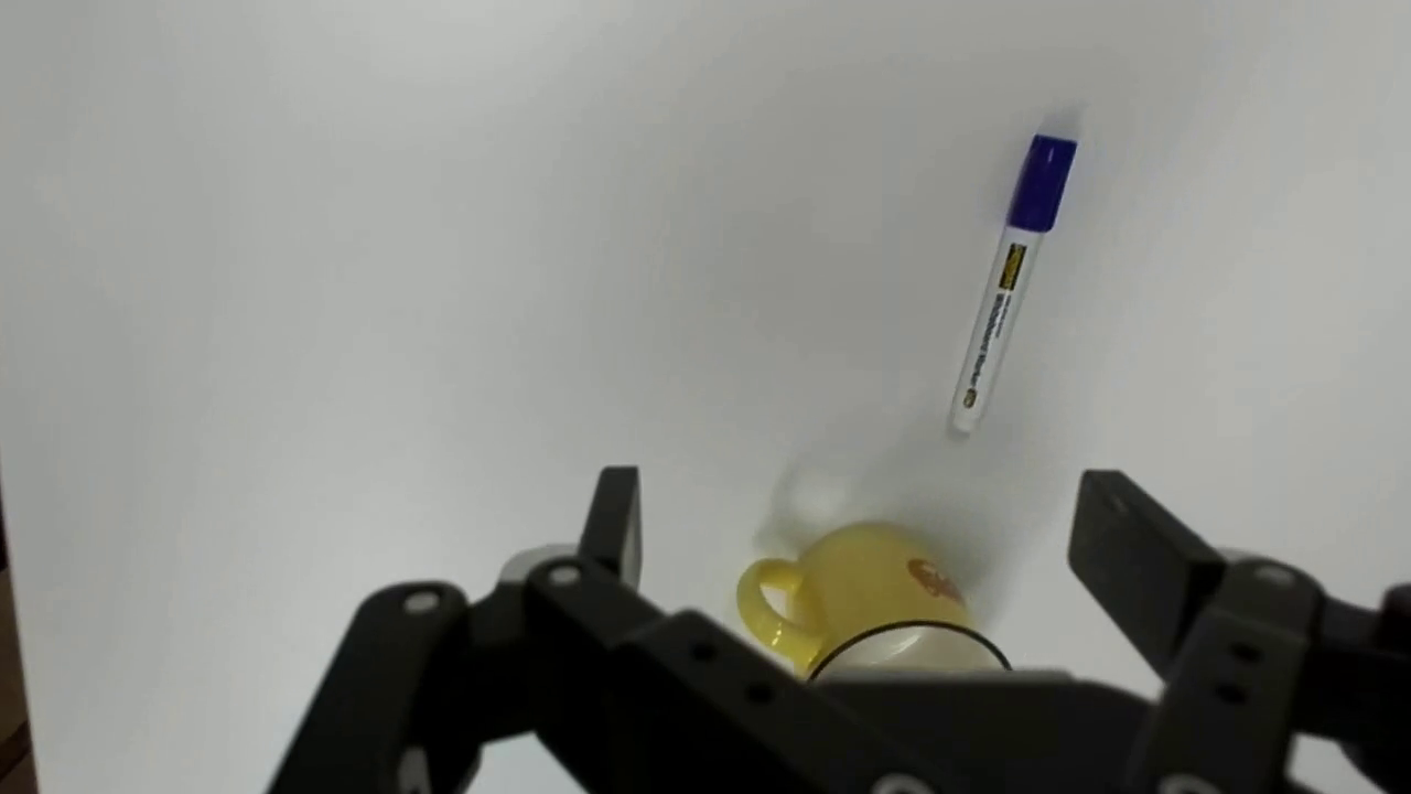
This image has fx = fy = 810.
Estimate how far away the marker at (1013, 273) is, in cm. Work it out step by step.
Real span ≈ 13.4 cm
Opposite edges: (965, 433), (1055, 138)
Span in pixels = √((1055 − 965)² + (433 − 138)²) = 308 px
Depth = focal length × real span ÷ span in pixels = 810 × 13.4 ÷ 308 = 35.2 cm
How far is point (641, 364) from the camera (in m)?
0.372
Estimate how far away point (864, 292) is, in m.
0.363
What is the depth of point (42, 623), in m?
0.415
